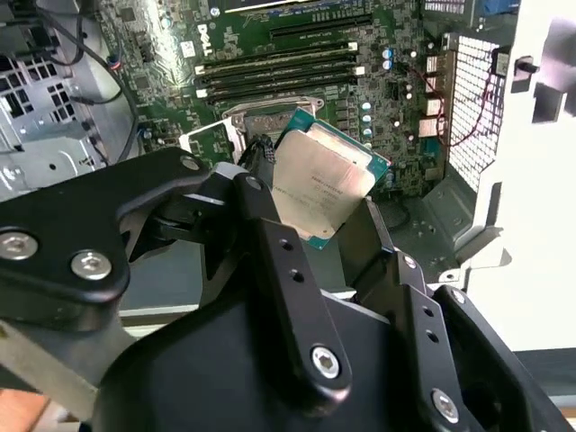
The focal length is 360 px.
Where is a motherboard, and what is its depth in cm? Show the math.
Position in the image: (207, 62)
Edge pixels: (134, 98), (425, 98)
Apparent size = 425 - 134 = 291 px
Real size ~ 28.5 cm
Depth = focal length * real size / apparent size = 360 * 28.5 / 291 = 35.3 cm
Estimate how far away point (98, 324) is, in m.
0.065
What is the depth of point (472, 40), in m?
0.262
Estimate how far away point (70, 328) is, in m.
0.063
